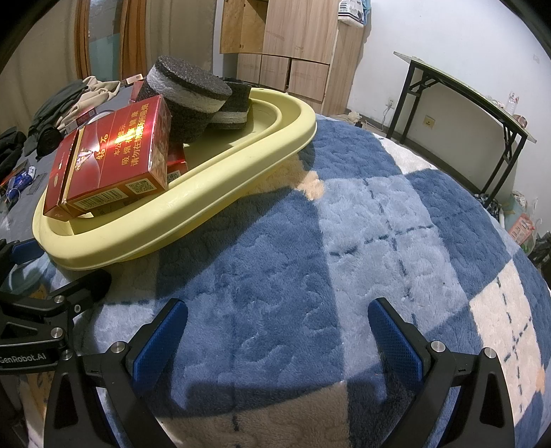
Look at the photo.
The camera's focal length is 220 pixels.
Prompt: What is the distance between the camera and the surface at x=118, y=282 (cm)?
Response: 10.7 centimetres or so.

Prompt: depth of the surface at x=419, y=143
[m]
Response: Approximately 1.444 metres.

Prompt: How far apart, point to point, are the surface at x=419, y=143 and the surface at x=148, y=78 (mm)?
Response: Around 1951 millimetres, point to point.

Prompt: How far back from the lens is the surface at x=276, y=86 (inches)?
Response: About 66.2 inches.

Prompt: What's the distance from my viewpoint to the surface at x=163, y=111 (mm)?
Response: The depth is 109 millimetres.

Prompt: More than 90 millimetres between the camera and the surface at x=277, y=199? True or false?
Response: true

